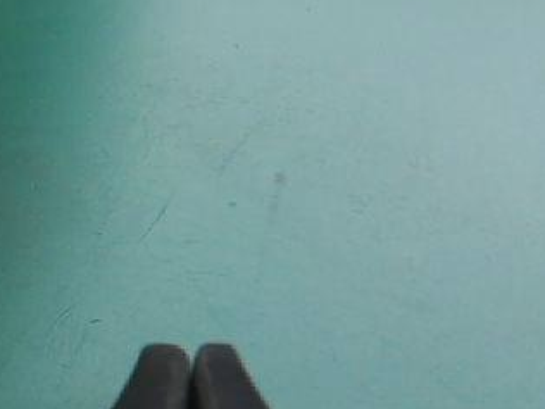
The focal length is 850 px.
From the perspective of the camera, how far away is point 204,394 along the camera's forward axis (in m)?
0.101

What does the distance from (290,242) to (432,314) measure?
7.3 cm

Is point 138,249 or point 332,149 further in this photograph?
point 332,149

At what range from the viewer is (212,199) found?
0.432 metres

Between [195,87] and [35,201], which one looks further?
[195,87]

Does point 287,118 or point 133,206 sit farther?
point 287,118

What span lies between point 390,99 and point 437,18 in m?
0.137

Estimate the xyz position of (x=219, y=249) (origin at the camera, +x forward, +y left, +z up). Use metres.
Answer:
(0.403, 0.025, -0.021)

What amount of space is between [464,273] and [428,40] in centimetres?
24.6

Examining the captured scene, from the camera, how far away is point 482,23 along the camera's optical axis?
2.155ft

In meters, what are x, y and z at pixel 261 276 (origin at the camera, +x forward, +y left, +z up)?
(0.394, 0.005, -0.033)

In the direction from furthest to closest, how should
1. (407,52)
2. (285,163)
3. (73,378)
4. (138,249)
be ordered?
(407,52) > (285,163) > (138,249) > (73,378)

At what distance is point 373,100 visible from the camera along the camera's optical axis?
53.8 cm

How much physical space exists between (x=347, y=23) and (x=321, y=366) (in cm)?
32.8

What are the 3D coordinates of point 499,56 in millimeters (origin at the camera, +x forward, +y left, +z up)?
(617, -157, 104)

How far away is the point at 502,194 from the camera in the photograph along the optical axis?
483 mm

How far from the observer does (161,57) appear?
536mm

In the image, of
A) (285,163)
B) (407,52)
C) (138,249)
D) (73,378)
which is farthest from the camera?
(407,52)

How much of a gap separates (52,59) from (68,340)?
0.229 metres

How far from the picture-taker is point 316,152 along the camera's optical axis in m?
0.482

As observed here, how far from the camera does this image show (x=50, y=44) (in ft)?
1.727

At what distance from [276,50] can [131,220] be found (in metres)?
0.207

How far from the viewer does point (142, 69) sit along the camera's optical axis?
0.520 meters
